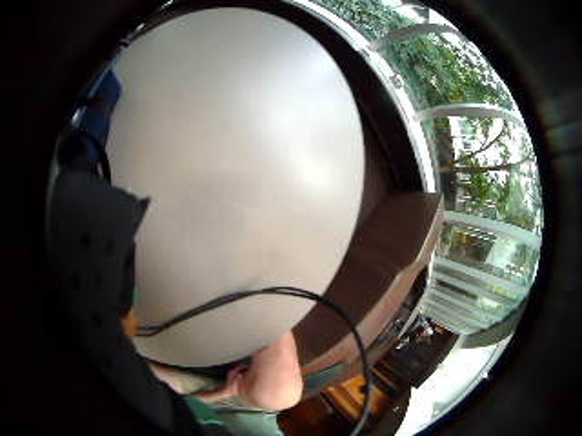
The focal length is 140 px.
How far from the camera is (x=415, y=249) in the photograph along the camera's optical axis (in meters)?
0.53

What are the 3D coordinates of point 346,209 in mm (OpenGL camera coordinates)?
(91, 1, -237)

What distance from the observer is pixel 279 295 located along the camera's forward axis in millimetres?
206

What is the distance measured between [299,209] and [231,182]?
0.10 meters

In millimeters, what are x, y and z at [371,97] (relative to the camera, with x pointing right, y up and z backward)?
(564, 837, -731)

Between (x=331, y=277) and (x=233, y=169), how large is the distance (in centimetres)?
24.9

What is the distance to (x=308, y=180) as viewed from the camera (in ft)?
0.65

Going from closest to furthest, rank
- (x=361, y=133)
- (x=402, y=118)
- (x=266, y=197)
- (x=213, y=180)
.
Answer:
(x=213, y=180) → (x=266, y=197) → (x=361, y=133) → (x=402, y=118)

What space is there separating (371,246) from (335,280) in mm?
296

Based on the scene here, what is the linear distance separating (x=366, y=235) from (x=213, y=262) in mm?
896

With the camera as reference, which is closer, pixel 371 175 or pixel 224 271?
pixel 224 271

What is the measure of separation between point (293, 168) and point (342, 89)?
0.20 meters

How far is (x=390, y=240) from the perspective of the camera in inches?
26.93

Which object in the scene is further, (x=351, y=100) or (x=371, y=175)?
(x=371, y=175)

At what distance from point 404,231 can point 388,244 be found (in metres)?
0.13

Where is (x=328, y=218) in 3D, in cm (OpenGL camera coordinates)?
(5.4, -1.4, -22.3)

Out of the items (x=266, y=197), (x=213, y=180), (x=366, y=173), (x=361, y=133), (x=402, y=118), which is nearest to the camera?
(x=213, y=180)

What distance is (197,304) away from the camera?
151mm

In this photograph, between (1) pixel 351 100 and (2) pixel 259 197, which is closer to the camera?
(2) pixel 259 197

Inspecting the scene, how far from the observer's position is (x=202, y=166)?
0.457ft

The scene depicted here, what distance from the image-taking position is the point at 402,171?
1.00 meters

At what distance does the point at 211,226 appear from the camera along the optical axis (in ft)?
0.50

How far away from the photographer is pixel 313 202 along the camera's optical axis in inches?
8.17
